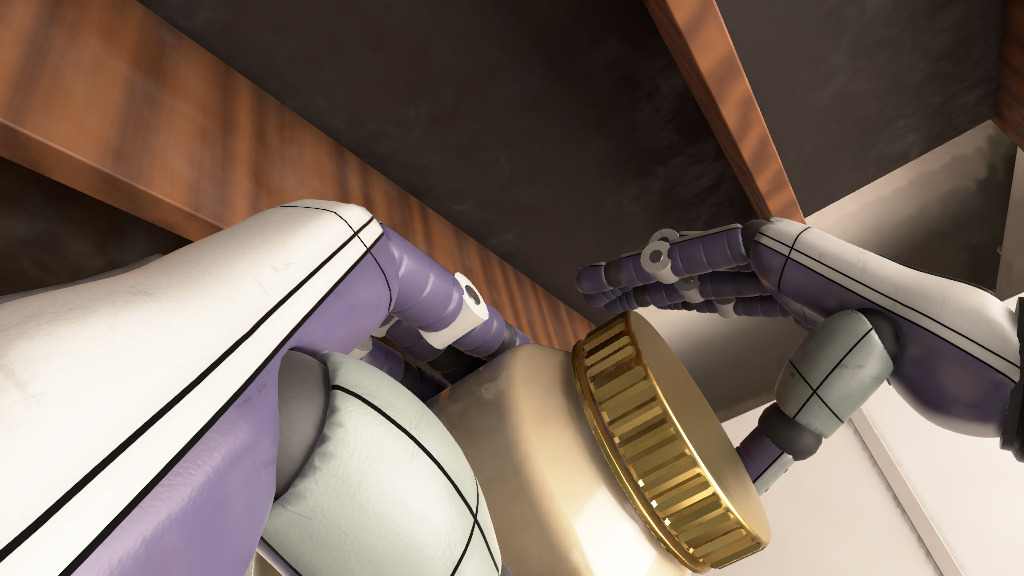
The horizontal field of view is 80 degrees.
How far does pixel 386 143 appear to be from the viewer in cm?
60.9

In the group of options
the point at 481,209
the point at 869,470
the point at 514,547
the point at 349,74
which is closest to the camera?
the point at 514,547

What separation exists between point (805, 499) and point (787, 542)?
7.7cm

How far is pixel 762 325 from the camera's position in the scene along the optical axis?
1436 millimetres

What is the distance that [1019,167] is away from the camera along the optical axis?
95.6cm

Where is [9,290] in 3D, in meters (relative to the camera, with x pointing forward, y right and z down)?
(0.347, -0.287, 0.001)

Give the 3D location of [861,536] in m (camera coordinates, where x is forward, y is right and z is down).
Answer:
(0.953, 0.549, 0.390)

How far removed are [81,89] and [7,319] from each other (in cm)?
38.8

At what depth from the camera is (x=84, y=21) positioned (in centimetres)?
39.4

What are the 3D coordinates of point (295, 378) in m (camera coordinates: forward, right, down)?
(0.080, -0.029, 0.012)

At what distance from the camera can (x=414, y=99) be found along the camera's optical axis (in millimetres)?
575

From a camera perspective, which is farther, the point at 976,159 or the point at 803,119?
the point at 976,159

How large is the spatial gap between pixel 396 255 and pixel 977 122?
3.175 feet

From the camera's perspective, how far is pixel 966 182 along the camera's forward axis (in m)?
1.131

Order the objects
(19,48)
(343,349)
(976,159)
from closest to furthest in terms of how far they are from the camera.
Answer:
(343,349)
(19,48)
(976,159)

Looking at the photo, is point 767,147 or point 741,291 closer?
point 741,291

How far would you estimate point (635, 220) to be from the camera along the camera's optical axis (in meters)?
0.813

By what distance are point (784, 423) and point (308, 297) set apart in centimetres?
19.1

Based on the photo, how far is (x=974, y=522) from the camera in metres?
0.885

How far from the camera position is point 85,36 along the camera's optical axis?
388 mm

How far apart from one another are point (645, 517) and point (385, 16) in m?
0.478

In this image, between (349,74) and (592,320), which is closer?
(349,74)

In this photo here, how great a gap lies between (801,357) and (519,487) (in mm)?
134
